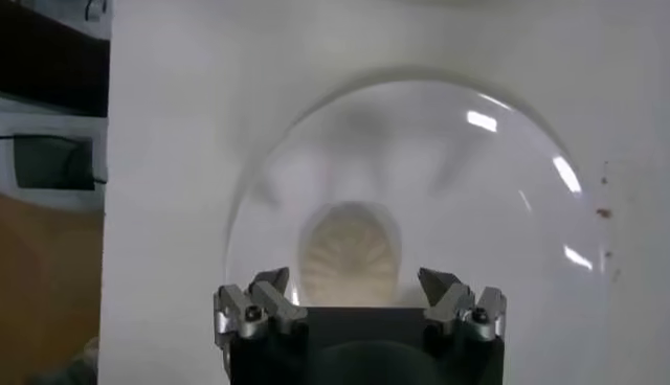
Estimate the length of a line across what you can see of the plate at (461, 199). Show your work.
True size ~ 30.8 cm
Opposite edges: (271, 155), (604, 278)
Size in the image = sqrt((604 - 271)**2 + (278 - 155)**2) = 355 px
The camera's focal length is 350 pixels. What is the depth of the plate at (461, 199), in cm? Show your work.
Distance = focal length * true size / size in the image = 350 * 30.8 / 355 = 30.4 cm
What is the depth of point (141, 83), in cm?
28.9
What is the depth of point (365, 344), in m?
0.135
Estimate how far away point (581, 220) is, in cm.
30.3
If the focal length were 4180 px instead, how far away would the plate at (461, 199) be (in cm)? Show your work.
Distance = focal length * true size / size in the image = 4180 * 30.8 / 355 = 362.7 cm
